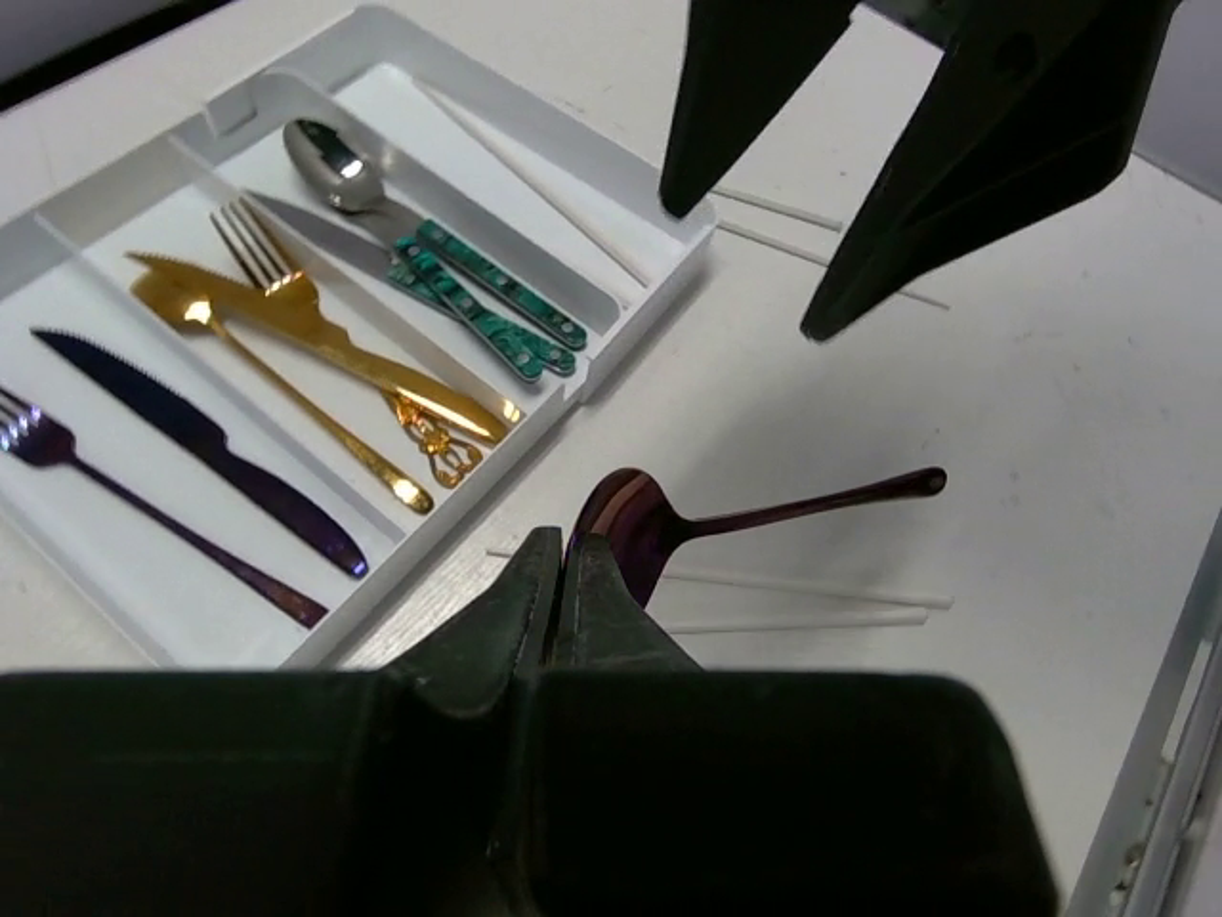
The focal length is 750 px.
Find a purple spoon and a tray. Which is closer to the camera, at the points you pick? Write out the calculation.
Purple spoon: pixel (631, 511), depth ≈ 16.2 cm
Tray: pixel (65, 272), depth ≈ 39.3 cm
Comparison: 16.2 < 39.3
Closer: purple spoon
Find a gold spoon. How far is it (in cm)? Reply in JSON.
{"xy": [180, 306], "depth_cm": 38.1}
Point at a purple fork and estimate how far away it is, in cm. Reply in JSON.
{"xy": [44, 444], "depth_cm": 34.8}
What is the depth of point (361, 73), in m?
0.491
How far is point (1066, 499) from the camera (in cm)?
41.6
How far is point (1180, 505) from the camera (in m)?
0.425
